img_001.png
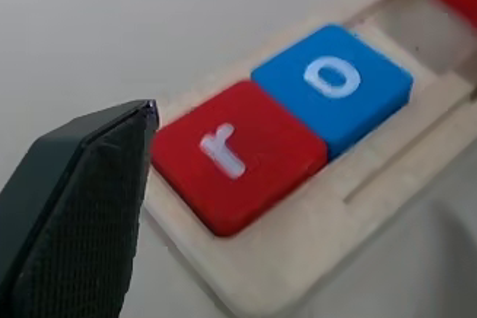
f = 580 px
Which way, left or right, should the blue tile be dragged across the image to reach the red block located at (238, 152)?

left

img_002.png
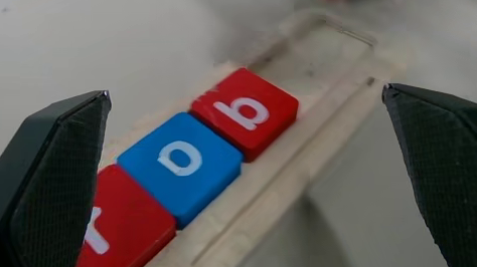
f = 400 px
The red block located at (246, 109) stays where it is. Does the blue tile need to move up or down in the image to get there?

up

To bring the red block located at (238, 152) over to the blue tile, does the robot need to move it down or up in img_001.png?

up

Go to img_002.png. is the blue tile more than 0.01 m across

yes

